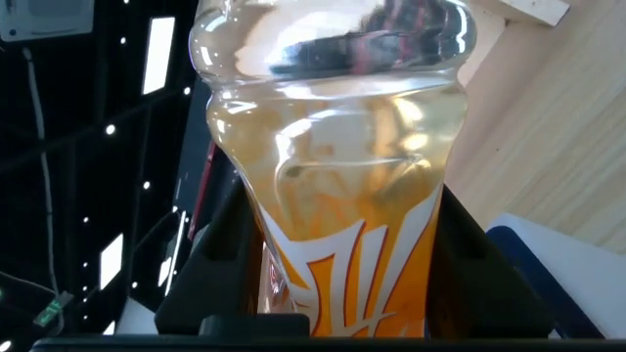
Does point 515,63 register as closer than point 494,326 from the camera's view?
No

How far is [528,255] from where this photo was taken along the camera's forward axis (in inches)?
8.20

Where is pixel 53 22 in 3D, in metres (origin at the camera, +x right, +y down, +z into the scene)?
(-1.659, -0.990, 2.069)

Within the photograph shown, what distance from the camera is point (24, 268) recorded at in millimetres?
2711

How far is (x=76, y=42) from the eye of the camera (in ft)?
7.580

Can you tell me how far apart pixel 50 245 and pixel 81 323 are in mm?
1276

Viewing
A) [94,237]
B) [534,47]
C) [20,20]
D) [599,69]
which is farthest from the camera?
[94,237]

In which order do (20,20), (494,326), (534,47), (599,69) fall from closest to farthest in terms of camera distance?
(494,326)
(599,69)
(534,47)
(20,20)

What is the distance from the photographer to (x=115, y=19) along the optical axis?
2.480 metres

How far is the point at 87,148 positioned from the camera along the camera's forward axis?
8.992 ft

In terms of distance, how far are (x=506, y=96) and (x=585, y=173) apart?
0.472 ft

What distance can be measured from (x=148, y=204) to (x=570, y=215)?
13.416 feet

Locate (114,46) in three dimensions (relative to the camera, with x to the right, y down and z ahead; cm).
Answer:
(-157.0, -104.2, 257.0)

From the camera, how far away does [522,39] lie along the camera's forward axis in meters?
0.327

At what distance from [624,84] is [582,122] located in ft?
0.095

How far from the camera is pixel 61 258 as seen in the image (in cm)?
295.8

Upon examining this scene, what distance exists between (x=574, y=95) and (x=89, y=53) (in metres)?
3.005

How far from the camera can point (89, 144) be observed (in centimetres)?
274.2

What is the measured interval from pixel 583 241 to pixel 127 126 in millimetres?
3438

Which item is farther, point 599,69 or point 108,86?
point 108,86

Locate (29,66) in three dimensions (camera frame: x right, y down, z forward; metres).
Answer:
(-1.860, -0.724, 2.127)

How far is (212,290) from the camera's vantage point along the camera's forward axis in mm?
73

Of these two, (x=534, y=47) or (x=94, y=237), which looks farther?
(x=94, y=237)
